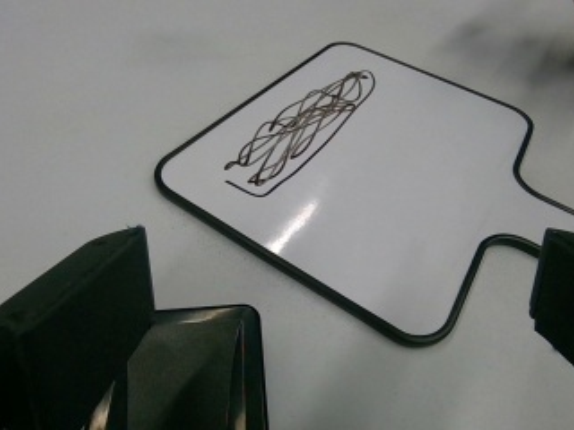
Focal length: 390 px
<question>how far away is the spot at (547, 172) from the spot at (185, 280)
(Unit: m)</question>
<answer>Around 0.219 meters.</answer>
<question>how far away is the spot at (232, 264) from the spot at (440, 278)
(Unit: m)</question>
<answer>Around 0.095 meters.</answer>
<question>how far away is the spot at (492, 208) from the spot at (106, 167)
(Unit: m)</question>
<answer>Around 0.208 meters.</answer>
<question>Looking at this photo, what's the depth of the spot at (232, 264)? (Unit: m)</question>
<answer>Around 0.177 meters.</answer>
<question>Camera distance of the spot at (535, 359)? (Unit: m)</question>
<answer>Around 0.155 meters.</answer>
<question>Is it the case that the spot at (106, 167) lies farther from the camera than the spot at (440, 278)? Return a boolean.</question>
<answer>True</answer>
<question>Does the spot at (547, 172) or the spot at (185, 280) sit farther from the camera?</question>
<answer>The spot at (547, 172).</answer>
